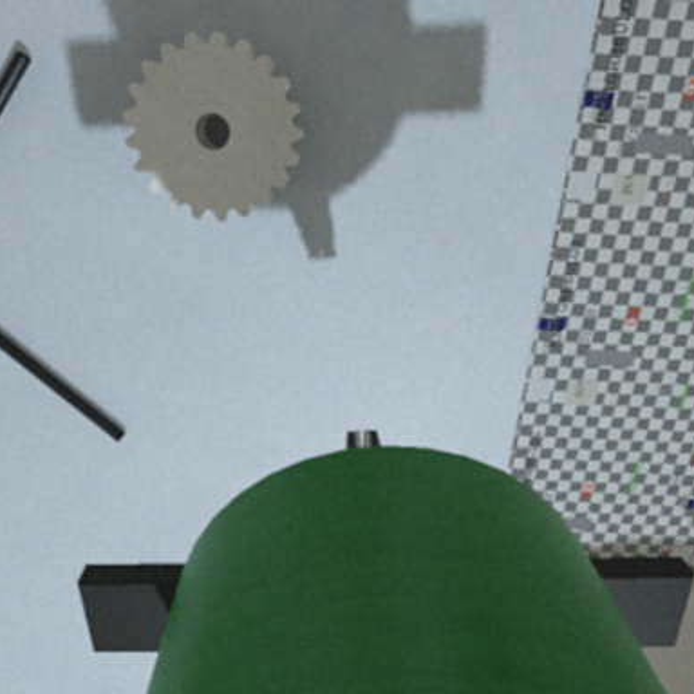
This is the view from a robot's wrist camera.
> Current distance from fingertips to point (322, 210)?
Around 87 millimetres to point (322, 210).
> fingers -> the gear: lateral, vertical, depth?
Travel 58 millimetres to the left, 88 millimetres up and 43 millimetres forward.
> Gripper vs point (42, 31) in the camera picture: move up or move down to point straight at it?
Shift up, then it points at point (42, 31).
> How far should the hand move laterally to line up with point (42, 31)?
It's 106 millimetres to the left.
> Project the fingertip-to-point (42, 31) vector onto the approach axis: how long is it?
It's 60 millimetres.
